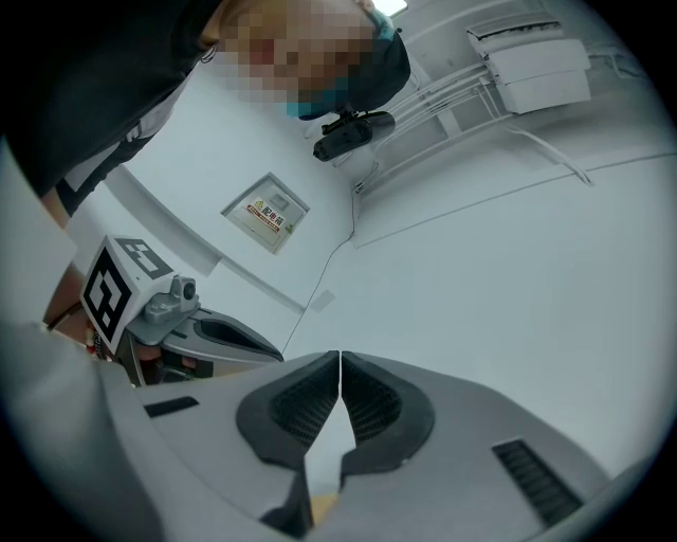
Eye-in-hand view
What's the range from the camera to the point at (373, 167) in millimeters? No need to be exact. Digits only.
1614

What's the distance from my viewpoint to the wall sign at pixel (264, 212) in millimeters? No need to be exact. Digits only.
1097

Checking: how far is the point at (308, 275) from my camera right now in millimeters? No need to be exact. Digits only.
1209

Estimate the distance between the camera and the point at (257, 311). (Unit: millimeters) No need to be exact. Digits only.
960

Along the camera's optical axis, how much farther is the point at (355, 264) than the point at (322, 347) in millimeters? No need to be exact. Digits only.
308

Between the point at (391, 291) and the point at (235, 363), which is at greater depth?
point at (391, 291)

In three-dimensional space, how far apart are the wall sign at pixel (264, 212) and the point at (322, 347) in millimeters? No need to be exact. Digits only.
1039

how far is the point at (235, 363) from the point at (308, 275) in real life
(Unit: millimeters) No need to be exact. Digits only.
1114

